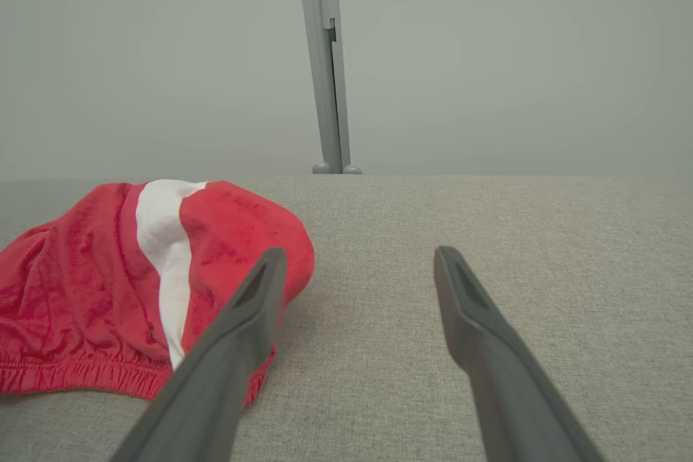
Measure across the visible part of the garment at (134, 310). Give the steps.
Physical size ≈ 12.9 cm
Edges: (132, 395), (137, 185)
Apparent size = sqrt((137 - 132)^2 + (395 - 185)^2) = 210 px
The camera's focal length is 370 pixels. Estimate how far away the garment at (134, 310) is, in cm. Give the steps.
Distance from the camera = focal length * physical size / apparent size = 370 * 12.9 / 210 = 22.7 cm
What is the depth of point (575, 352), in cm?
21.5
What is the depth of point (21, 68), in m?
0.737
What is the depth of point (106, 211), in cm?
23.0
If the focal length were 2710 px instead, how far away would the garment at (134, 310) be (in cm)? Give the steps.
Distance from the camera = focal length * physical size / apparent size = 2710 * 12.9 / 210 = 166.5 cm
